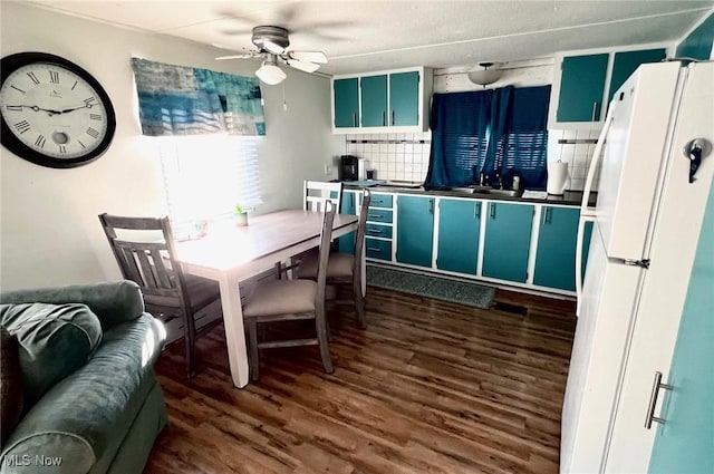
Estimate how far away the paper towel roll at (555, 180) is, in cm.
326.4
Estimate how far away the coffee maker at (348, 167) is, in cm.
446.9
